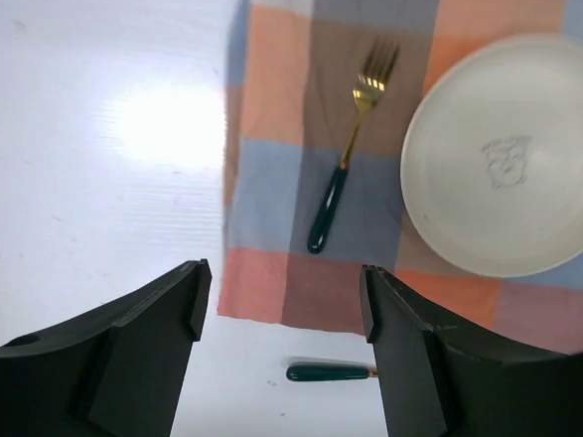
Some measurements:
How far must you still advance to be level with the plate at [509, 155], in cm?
About 18.6 cm
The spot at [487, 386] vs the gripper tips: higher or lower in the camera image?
Lower
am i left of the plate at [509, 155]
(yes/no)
Yes
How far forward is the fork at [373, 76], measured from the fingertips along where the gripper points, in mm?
About 222 mm
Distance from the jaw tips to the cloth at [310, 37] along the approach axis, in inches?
About 9.3 in
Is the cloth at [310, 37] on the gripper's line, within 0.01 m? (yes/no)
No
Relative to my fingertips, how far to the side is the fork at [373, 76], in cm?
Right: 6.7 cm
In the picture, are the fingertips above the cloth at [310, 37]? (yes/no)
No
